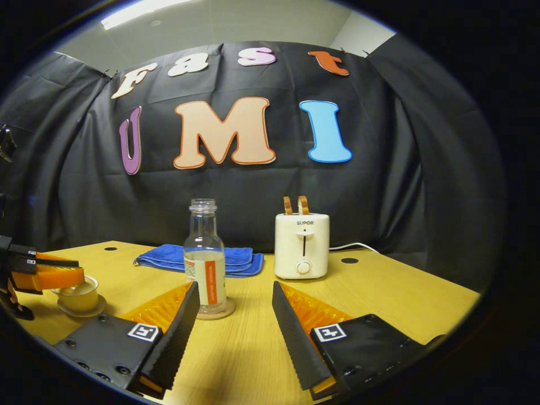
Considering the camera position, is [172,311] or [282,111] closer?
[172,311]

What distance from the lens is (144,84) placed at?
24.05 inches

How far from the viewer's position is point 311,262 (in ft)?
1.26

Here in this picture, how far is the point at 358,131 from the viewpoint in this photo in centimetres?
63.5

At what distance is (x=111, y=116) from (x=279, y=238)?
43.92 inches

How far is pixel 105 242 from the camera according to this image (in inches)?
22.88

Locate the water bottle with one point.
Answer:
(205, 259)

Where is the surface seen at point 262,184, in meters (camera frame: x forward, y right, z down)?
(0.641, -0.026, -0.072)

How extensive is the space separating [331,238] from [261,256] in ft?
0.93

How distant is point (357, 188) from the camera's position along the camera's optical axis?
63.8 cm

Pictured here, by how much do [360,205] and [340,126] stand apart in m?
0.36

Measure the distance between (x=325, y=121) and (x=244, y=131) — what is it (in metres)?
0.33

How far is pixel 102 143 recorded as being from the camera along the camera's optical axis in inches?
23.12

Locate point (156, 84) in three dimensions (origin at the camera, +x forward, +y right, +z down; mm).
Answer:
(615, -559, -741)

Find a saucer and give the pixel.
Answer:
(82, 308)

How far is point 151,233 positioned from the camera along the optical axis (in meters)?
0.63

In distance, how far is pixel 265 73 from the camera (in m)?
0.65

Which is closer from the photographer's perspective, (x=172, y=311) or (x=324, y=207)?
(x=172, y=311)

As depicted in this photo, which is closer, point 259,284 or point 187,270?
point 187,270

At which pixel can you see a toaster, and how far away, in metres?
(301, 245), 0.388 metres
